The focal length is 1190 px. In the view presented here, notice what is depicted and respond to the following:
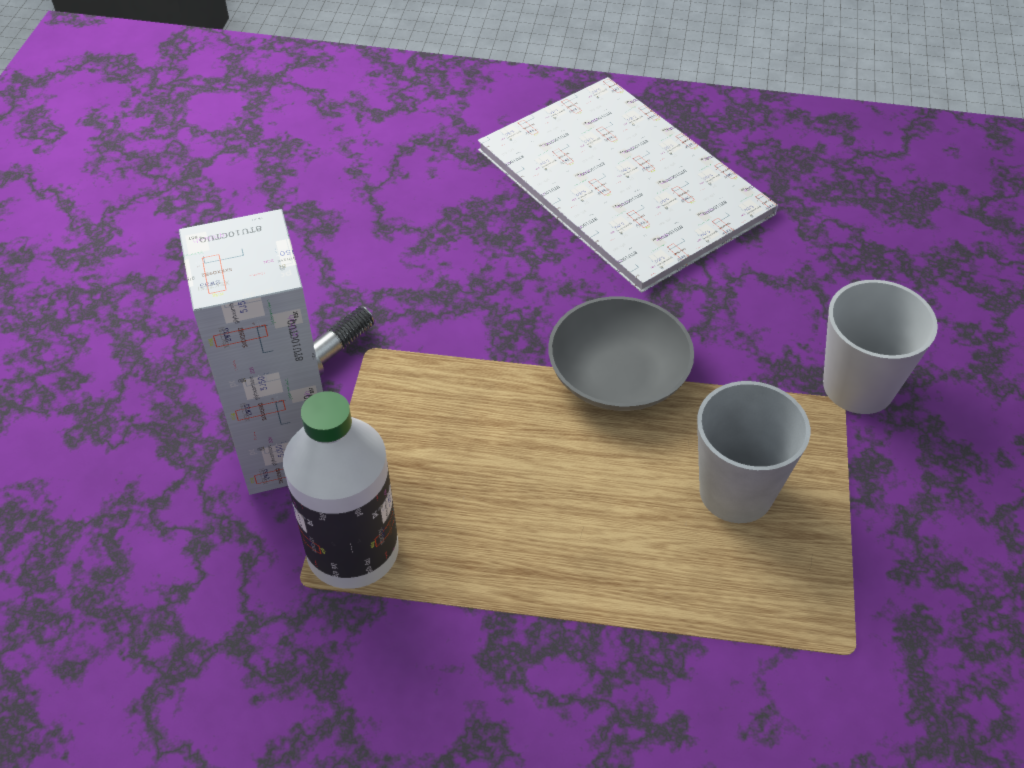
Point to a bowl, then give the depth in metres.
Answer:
(621, 353), 0.968 metres

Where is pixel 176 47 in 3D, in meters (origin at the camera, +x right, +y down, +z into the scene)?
(-0.350, -0.351, 1.243)

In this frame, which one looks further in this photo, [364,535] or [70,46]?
[70,46]

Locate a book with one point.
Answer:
(627, 182)

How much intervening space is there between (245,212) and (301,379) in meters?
0.332

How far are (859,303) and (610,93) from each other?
37.6 cm

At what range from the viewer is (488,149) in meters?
1.120

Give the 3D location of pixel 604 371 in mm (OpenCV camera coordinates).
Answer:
(74, -10, 956)

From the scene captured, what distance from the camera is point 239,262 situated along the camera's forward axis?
2.478 feet

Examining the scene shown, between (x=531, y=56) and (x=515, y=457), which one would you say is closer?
(x=515, y=457)

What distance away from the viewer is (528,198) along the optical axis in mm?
1094

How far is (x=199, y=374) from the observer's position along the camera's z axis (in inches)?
37.85

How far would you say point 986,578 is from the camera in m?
0.842

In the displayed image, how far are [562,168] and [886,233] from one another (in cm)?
29.8

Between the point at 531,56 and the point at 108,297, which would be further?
the point at 531,56

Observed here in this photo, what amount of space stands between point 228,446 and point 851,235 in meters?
0.571

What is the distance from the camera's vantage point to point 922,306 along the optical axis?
900 mm

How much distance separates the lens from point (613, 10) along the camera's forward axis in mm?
2468

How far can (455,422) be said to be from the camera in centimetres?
92.9
